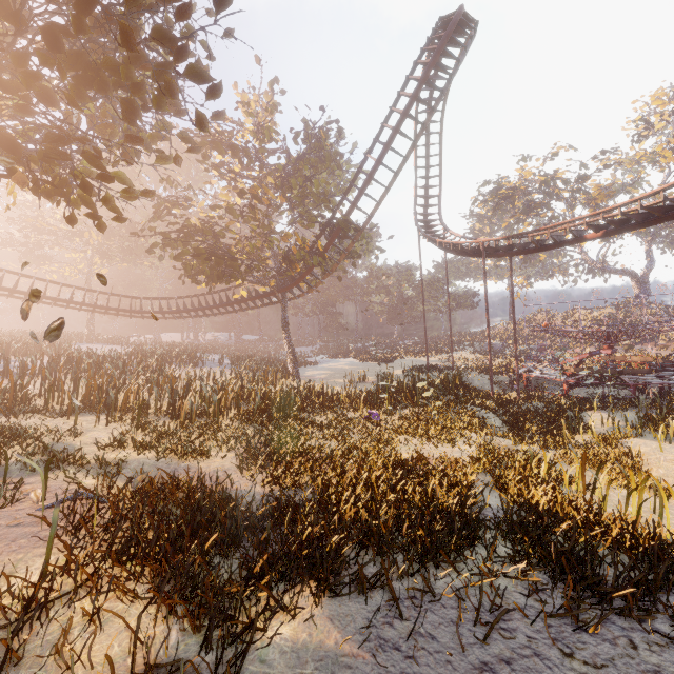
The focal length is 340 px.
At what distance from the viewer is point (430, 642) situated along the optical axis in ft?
10.9

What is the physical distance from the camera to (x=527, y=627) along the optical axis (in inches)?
141

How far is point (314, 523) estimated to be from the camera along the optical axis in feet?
16.6

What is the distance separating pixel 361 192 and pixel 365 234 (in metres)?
3.69

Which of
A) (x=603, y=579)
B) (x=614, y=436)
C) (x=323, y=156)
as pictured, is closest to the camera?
(x=603, y=579)

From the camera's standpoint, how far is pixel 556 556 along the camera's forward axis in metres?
4.59

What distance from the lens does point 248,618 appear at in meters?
3.43

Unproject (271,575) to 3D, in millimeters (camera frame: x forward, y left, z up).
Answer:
(3635, 710, -2573)

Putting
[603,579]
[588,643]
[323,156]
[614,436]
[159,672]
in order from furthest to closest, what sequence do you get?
[323,156] > [614,436] > [603,579] > [588,643] > [159,672]

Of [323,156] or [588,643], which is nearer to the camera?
[588,643]

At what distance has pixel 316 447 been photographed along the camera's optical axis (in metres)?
8.77

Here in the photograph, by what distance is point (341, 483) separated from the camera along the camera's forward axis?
267 inches

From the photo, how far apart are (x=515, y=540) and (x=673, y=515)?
24.3 feet

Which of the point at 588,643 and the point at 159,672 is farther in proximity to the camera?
the point at 588,643

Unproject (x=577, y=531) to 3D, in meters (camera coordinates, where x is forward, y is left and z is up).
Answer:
(5.25, -3.75, -3.03)

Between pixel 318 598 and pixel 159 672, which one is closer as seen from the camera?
pixel 159 672

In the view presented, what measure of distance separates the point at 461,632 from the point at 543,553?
1.84 meters

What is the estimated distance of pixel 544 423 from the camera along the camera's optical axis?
16.6 meters

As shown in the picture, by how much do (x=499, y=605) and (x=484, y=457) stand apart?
5318 mm

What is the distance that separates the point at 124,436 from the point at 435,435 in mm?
9455

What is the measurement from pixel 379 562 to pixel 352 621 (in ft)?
3.60

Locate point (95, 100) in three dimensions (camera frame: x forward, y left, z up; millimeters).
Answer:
(5824, 4177, 4086)

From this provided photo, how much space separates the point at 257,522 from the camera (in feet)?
16.8
